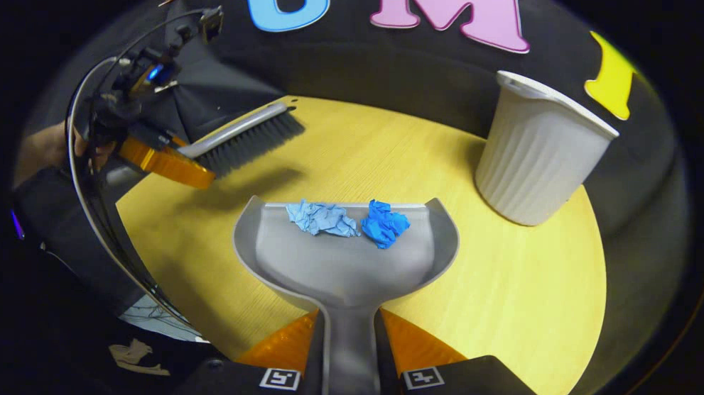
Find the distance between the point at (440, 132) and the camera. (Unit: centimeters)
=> About 45.5 cm from the camera.
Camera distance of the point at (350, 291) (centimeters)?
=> Depth: 17.4 cm.
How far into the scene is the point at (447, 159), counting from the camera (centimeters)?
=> That's 37.7 cm.
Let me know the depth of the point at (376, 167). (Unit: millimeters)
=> Approximately 358 mm.
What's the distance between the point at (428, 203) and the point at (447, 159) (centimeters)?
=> About 18.5 cm apart.
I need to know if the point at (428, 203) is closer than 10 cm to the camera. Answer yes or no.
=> No
